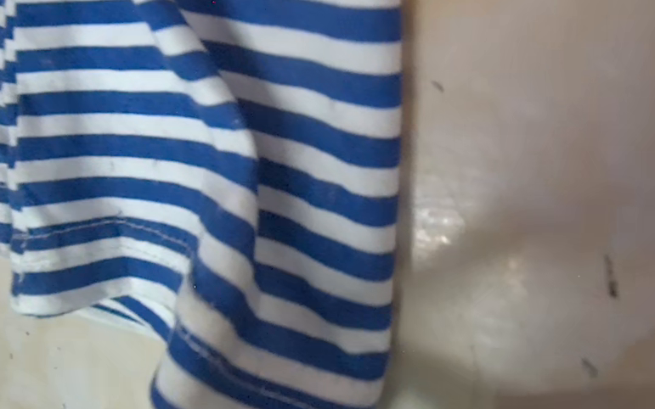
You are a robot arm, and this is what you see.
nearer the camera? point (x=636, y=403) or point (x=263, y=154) point (x=636, y=403)
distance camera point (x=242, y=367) 4.1 inches
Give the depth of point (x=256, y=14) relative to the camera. 3.8 inches
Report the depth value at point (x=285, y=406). 4.1 inches
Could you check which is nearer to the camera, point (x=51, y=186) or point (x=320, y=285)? point (x=320, y=285)
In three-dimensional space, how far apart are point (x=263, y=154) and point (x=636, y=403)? 2.7 inches
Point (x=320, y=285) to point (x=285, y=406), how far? 0.8 inches
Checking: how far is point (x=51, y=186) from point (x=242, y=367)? 2.5 inches
